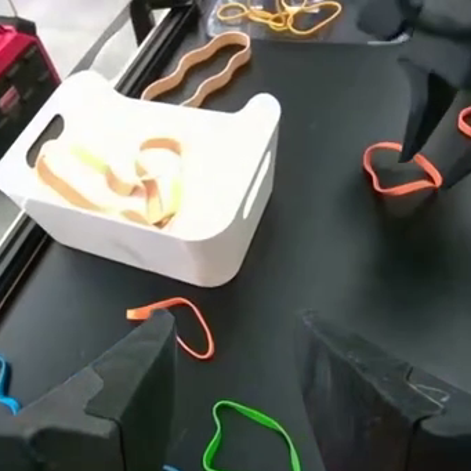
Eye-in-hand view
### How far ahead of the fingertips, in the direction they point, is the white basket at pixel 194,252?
17.7 centimetres

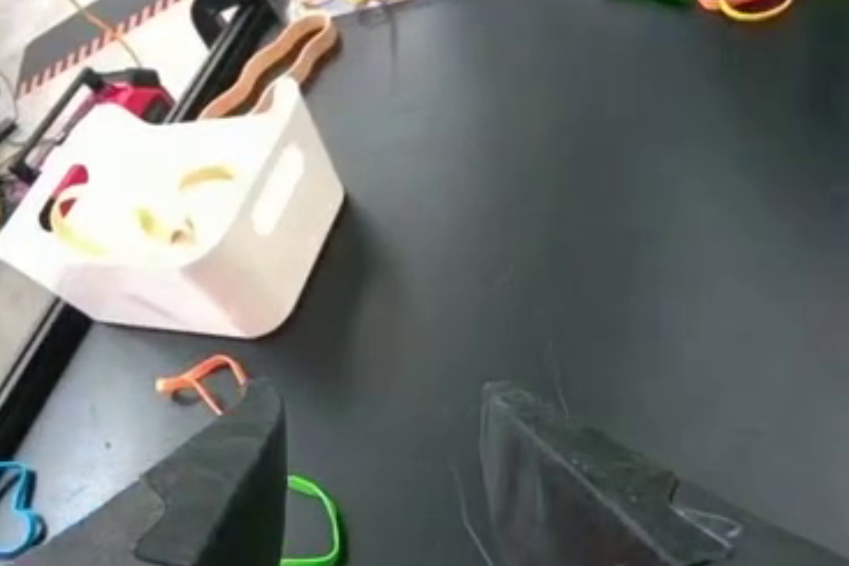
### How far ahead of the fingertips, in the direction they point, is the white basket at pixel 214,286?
27.2 centimetres

